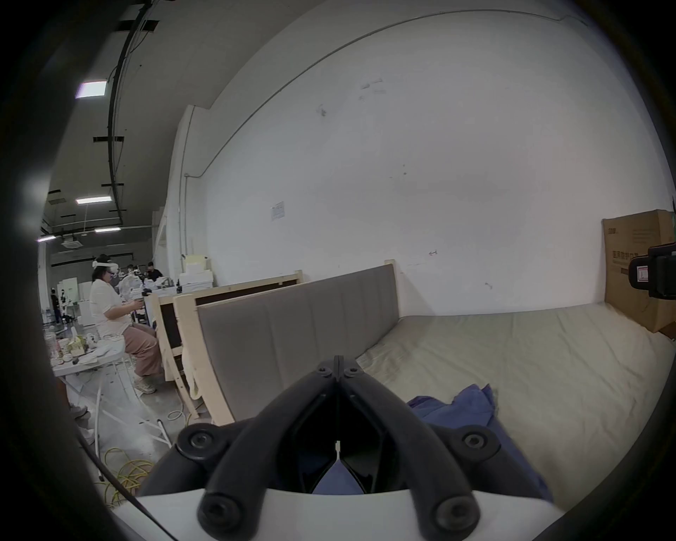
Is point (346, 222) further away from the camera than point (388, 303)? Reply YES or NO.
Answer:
YES
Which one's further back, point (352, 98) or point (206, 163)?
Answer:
point (206, 163)
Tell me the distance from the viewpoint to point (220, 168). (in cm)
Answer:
274 centimetres
